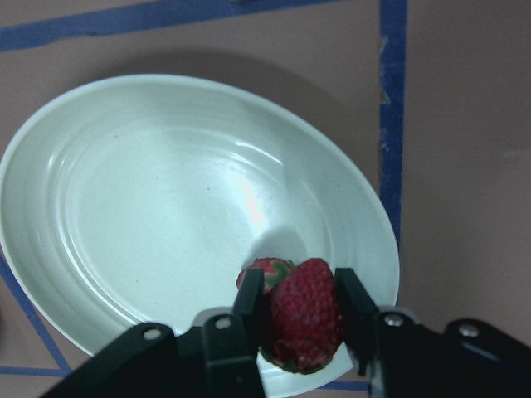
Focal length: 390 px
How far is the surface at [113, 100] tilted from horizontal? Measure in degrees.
21°
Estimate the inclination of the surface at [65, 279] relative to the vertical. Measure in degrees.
69°
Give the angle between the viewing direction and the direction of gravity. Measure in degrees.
33°
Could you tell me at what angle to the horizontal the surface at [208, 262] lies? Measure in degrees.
2°
